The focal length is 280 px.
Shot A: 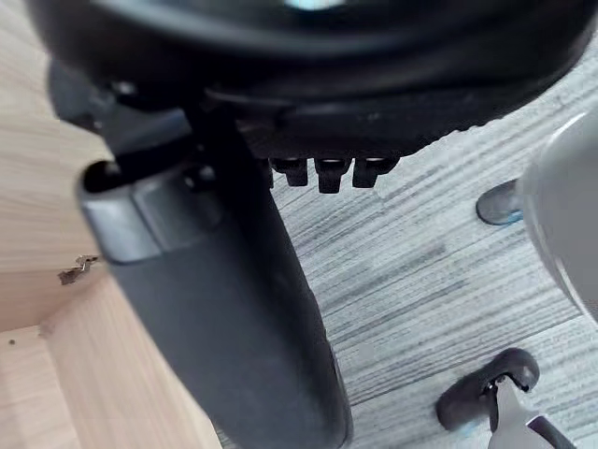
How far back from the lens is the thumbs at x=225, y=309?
5.0 cm
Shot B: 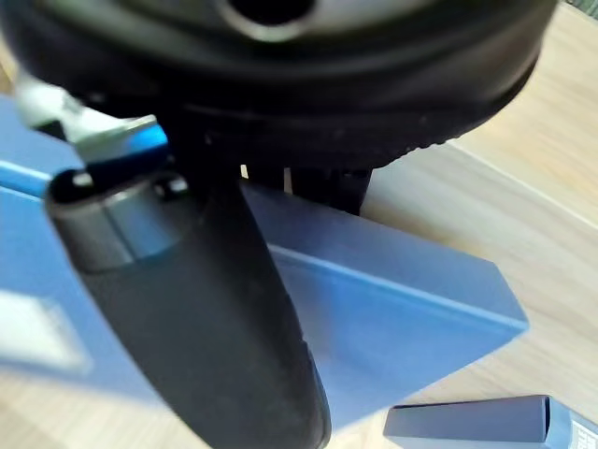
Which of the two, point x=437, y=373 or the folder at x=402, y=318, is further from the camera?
point x=437, y=373
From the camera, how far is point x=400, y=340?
11.0 cm
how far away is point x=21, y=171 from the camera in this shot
7.7 cm
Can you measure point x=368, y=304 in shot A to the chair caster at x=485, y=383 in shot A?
22.5 cm
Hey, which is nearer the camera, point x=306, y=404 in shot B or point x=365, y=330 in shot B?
point x=306, y=404 in shot B
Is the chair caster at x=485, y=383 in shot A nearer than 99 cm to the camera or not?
yes
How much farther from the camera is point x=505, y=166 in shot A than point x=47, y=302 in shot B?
39.4 cm
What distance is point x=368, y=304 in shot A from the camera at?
57.4 cm
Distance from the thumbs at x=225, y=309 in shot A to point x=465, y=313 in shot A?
57.6 cm
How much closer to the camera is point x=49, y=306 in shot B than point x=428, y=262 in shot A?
42.5 cm
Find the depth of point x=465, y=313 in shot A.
51.6 cm
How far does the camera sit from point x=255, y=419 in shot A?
6.1 cm
